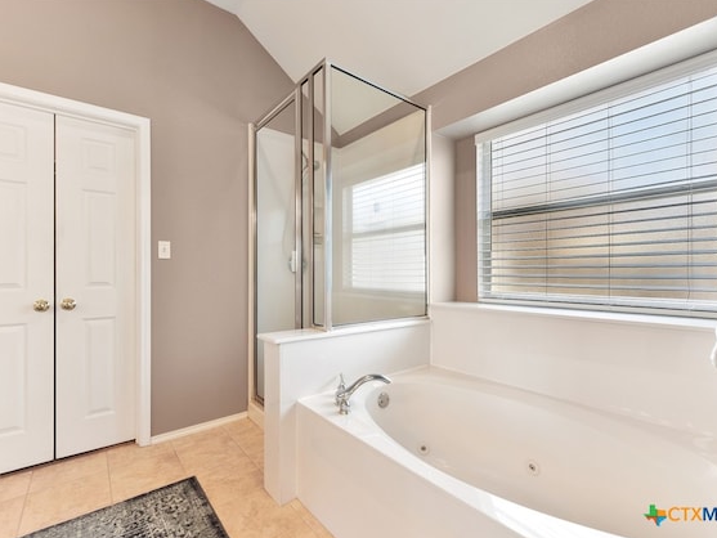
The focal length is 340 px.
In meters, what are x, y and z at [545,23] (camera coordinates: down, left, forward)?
(-1.16, -0.88, 1.63)

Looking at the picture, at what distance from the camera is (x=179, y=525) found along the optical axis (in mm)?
1338

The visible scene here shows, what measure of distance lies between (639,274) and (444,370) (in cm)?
108

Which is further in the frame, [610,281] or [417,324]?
[417,324]

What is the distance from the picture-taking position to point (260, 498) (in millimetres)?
1525

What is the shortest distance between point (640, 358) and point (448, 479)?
1.02 metres

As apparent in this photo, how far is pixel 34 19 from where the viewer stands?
5.38ft

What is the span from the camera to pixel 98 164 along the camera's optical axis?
6.14 feet

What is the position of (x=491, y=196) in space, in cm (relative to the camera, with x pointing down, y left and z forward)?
(-47, -84, 218)

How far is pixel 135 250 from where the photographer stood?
197cm

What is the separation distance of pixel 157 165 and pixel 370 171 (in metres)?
1.32

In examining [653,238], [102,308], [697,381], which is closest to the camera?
[697,381]

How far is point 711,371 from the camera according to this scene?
1.28 metres

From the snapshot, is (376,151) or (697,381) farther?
(376,151)

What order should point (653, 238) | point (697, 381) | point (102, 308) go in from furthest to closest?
point (102, 308), point (653, 238), point (697, 381)

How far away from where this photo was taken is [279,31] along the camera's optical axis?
7.48 ft

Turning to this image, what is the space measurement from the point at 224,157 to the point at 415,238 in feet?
4.71

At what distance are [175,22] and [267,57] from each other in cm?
64

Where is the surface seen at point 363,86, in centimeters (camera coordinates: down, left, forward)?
(-109, -2, 200)

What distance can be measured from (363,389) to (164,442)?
1.37 m

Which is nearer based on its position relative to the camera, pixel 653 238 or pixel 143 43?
pixel 653 238

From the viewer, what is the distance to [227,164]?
2.31 metres

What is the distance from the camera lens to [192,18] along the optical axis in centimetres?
215
